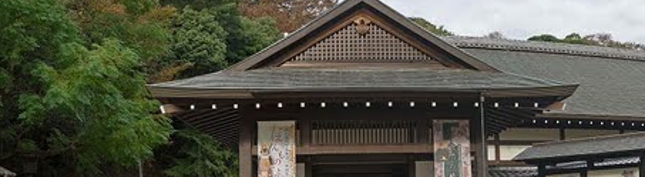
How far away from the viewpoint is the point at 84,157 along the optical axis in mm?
25813

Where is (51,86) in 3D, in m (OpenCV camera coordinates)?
(-6.37, -0.06, 21.32)

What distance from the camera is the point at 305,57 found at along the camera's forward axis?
1872cm

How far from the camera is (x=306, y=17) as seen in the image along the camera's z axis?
47.7 meters

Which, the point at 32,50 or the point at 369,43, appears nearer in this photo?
the point at 369,43

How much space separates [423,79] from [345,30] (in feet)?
6.60

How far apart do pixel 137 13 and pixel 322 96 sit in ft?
37.7

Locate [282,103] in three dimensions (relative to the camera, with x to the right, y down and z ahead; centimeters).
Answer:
(-74, 27, 1693)

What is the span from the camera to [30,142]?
82.9 ft

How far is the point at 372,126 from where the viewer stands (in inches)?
695

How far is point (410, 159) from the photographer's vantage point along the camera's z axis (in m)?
18.4

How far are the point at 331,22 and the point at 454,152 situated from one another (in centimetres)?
350

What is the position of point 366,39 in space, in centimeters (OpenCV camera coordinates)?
(86, -99, 1898)

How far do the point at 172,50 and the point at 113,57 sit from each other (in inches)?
523

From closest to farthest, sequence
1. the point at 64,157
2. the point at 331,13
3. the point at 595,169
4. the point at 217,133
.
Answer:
the point at 595,169 → the point at 331,13 → the point at 217,133 → the point at 64,157

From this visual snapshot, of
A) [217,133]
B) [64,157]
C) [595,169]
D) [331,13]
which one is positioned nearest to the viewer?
[595,169]

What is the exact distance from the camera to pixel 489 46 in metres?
29.2

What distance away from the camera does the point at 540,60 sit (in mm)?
29118

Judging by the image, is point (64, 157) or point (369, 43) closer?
point (369, 43)

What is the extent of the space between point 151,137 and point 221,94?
10601 mm

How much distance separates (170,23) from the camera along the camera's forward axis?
36.4 meters

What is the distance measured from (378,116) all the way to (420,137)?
91 cm

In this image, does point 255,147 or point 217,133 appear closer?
point 255,147
